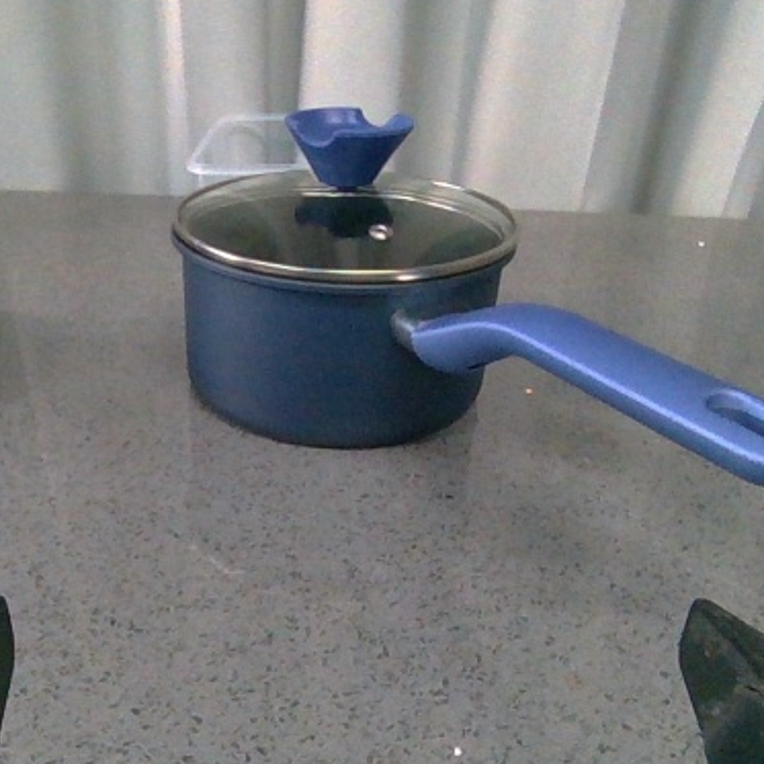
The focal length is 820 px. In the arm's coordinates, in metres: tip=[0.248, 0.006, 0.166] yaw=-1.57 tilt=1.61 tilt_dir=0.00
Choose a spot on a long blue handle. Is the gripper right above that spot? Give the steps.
Long blue handle: pixel (730, 427)
Going straight down, the gripper lands: below the image
Offset right in the image: about 0.118 m
Offset up in the image: about 0.119 m
Image right, in the arm's axes = (cos(yaw), sin(yaw)) = (cos(-1.57), sin(-1.57)) = (0.001, -1.000)
Image up, in the arm's axes = (-sin(yaw), cos(yaw)) = (1.000, 0.001)
Move = offset right * image right + offset up * image up = 0.118 * (0.001, -1.000) + 0.119 * (1.000, 0.001) = (0.119, -0.118) m
New position = tip + move = (0.248, 0.006) + (0.119, -0.118) = (0.367, -0.112) m
Length of the move = sqrt(0.119^2 + (-0.118)^2) = 0.168 m
Lined up (within 0.02 m)? 0.168 >= 0.02, so no
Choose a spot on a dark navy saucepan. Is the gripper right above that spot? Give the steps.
Dark navy saucepan: pixel (349, 324)
Going straight down, the gripper lands: below the image
Offset right in the image: about 0.027 m
Offset up in the image: about 0.259 m
Image right, in the arm's axes = (cos(yaw), sin(yaw)) = (cos(-1.57), sin(-1.57)) = (0.001, -1.000)
Image up, in the arm's axes = (-sin(yaw), cos(yaw)) = (1.000, 0.001)
Move = offset right * image right + offset up * image up = 0.027 * (0.001, -1.000) + 0.259 * (1.000, 0.001) = (0.259, -0.027) m
New position = tip + move = (0.248, 0.006) + (0.259, -0.027) = (0.507, -0.021) m
Length of the move = sqrt(0.259^2 + (-0.027)^2) = 0.260 m
Lined up (within 0.02 m)? 0.260 >= 0.02, so no
